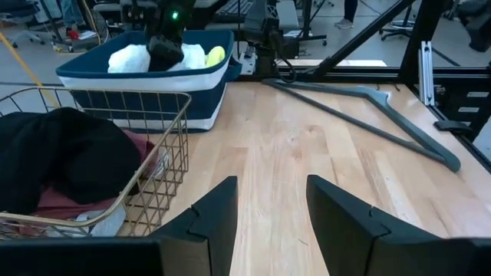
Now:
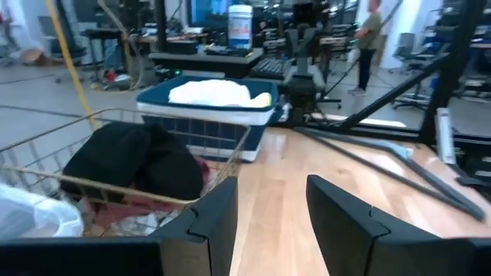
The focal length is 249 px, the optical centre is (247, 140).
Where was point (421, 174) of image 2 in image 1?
[397, 122]
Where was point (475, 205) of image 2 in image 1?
[449, 154]
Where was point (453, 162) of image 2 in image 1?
[433, 103]
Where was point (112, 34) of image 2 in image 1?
out of view
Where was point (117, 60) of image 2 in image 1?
[77, 14]
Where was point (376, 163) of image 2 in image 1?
[350, 115]
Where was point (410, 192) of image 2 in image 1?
[384, 144]
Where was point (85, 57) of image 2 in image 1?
[39, 14]
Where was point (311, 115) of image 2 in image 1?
[282, 63]
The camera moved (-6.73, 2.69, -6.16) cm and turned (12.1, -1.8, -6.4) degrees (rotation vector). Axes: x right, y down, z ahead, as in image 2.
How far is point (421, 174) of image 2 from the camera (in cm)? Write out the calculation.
Match in image 1: (397, 122)
Lens distortion: small
Without the rotation = (397, 122) rotated by (-12.1, 1.8, 6.4) degrees = (408, 193)
Shift in y = 193 - 174 = 19 px
Pixels from centre = 193 - 140 = 53 px
Depth = (focal length × move down - pixels from centre × move ahead) / shift = (249 × 2.69 - 53 × (-6.16)) / 19 = (669.81 - (-326.48)) / 19 = 996.29 / 19 = 52.4 cm
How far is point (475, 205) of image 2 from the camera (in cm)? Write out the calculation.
Match in image 1: (449, 154)
Lens distortion: small
Without the rotation = (449, 154) rotated by (-12.1, 1.8, 6.4) degrees = (466, 234)
Shift in y = 234 - 205 = 29 px
Pixels from centre = 234 - 140 = 94 px
Depth = (focal length × move down - pixels from centre × move ahead) / shift = (249 × 2.69 - 94 × (-6.16)) / 29 = (669.81 - (-579.04)) / 29 = 1248.85 / 29 = 43.1 cm
